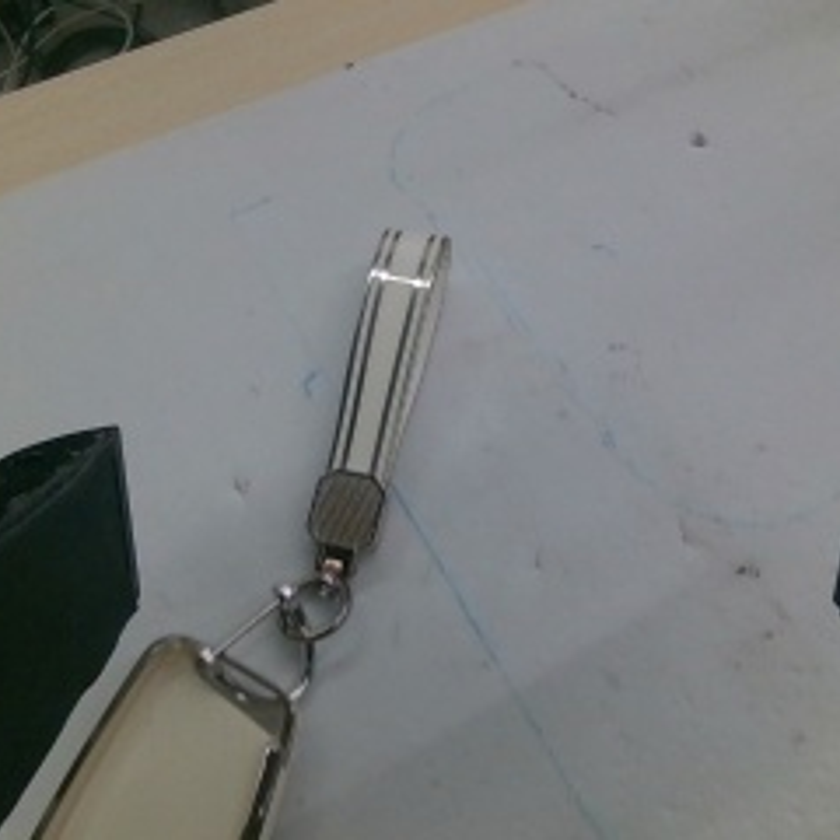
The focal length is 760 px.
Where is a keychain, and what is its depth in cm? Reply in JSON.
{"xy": [369, 411], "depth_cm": 18.0}
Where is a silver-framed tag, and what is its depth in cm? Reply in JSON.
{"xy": [176, 750], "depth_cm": 14.4}
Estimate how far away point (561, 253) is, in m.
0.220
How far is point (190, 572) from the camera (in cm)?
17.5
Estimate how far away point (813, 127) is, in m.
0.243
